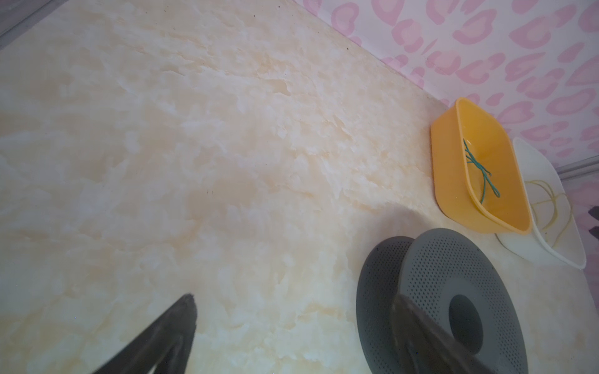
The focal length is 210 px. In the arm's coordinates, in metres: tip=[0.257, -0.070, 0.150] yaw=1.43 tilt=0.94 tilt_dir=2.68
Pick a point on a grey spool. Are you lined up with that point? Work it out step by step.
Grey spool: pixel (450, 279)
Spot straight below the gripper: (234, 295)
Gap right in the image ≈ 0.233 m
Gap up in the image ≈ 0.011 m
Image right, in the arm's axes = (cos(yaw), sin(yaw)) = (cos(1.43), sin(1.43)) = (0.140, 0.990)
Image up, in the arm's axes = (-sin(yaw), cos(yaw)) = (-0.990, 0.140)
Move = gap right × image right + gap up × image up = 0.233 × (0.140, 0.990) + 0.011 × (-0.990, 0.140) = (0.022, 0.232) m
Target = tip + move = (0.257, -0.070) + (0.022, 0.232) = (0.279, 0.162) m
Length of the move = √(0.022² + 0.232²) = 0.233 m
Lined up (within 0.02 m)? 0.233 ≥ 0.02, so no
